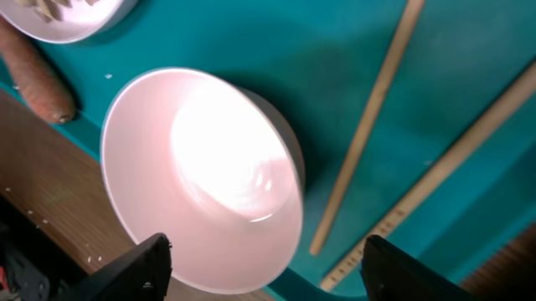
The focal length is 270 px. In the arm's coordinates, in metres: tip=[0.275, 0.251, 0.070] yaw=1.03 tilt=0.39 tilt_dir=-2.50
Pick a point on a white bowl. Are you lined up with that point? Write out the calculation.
White bowl: pixel (86, 19)
Spot straight below the gripper: (309, 176)
Error right in the image ≈ -0.160 m
Error up in the image ≈ 0.094 m
Image right, in the arm's axes = (cos(yaw), sin(yaw)) = (cos(1.03), sin(1.03)) = (0.515, 0.857)
Image up, in the arm's axes = (-sin(yaw), cos(yaw)) = (-0.857, 0.515)
Move = error right × image right + error up × image up = -0.160 × (0.515, 0.857) + 0.094 × (-0.857, 0.515) = (-0.163, -0.089) m
New position = tip + move = (0.275, 0.251) + (-0.163, -0.089) = (0.112, 0.162) m
Distance to move = √((-0.163)² + (-0.089)²) = 0.186 m
Lined up (within 0.02 m)? 0.186 ≥ 0.02, so no
